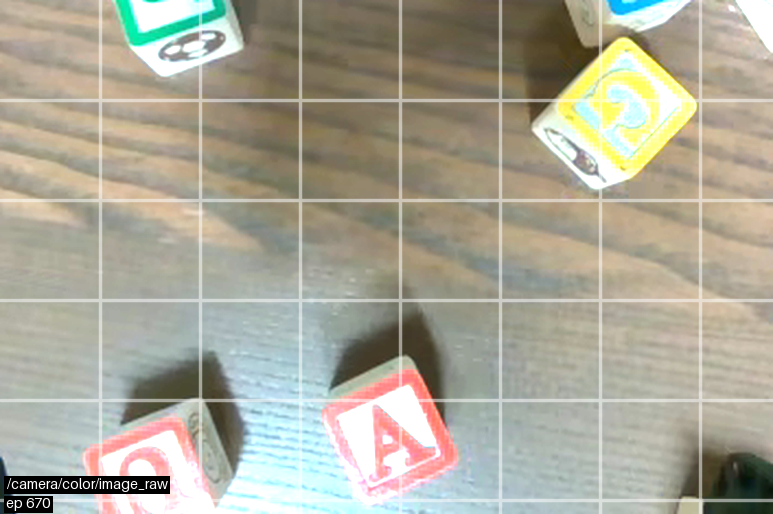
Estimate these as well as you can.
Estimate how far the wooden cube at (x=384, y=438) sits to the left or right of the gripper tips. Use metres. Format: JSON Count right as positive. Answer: {"right_m": 0.009}
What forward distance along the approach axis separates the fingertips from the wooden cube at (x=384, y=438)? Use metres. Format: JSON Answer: {"answer_m": 0.083}
